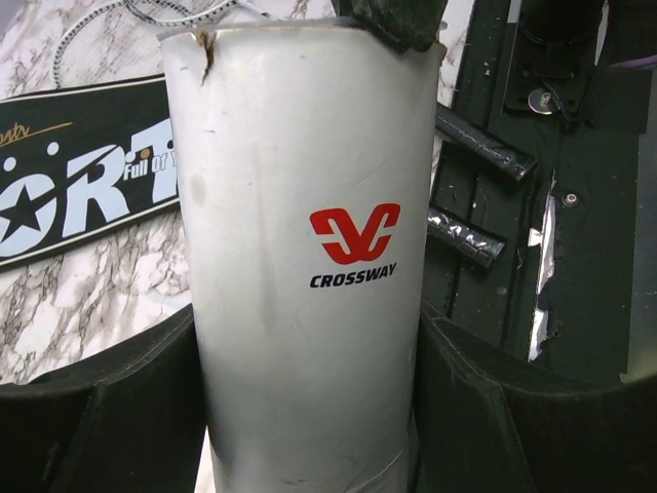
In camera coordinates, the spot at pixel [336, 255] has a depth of 82 mm.
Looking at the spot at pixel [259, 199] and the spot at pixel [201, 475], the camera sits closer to the spot at pixel [259, 199].
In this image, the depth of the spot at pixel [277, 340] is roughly 86 mm.
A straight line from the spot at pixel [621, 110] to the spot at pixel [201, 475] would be 466 mm long.
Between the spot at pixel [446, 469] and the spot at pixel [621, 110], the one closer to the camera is the spot at pixel [446, 469].
